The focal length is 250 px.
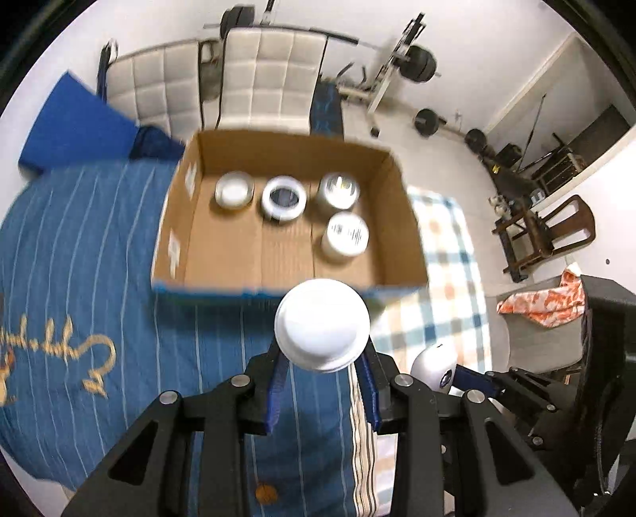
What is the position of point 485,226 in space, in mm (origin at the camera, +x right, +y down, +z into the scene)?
(1391, -364, 1691)

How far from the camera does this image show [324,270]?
1.239ft

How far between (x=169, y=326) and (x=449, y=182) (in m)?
2.11

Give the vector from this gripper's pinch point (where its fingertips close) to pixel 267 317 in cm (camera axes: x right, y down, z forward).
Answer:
(-7.3, 3.2, 20.3)

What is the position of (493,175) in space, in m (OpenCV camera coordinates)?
(1.894, -1.034, 2.010)

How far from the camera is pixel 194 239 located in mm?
339

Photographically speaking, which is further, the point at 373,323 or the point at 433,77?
the point at 433,77

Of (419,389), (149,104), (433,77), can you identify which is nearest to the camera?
(419,389)

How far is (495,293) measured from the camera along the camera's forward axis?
1473 mm

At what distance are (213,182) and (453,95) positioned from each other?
2.49 m

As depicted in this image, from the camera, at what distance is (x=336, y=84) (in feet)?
5.15

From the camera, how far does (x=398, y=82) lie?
1610 millimetres

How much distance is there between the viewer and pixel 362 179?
435 mm

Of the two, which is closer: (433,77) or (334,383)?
(334,383)

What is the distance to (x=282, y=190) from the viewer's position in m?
0.38

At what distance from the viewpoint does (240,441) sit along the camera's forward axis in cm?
5.2

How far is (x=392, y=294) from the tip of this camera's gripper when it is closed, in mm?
193

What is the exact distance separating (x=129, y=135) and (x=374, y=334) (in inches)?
36.80

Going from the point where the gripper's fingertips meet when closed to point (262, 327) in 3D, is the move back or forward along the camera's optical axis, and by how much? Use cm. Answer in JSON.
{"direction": "forward", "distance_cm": 19.7}

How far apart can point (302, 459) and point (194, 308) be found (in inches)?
10.53

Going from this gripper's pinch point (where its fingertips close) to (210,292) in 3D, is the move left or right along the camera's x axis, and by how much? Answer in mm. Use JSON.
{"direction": "left", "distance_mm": 109}

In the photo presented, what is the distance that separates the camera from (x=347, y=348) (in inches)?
3.30

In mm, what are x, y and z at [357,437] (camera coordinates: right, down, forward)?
(56, 252, 302)

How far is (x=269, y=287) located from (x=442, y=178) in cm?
190.8

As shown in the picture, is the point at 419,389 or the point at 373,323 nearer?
the point at 419,389

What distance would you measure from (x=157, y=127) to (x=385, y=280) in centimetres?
92.6

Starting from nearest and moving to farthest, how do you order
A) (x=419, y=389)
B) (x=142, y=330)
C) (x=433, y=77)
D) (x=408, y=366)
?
(x=419, y=389), (x=142, y=330), (x=408, y=366), (x=433, y=77)
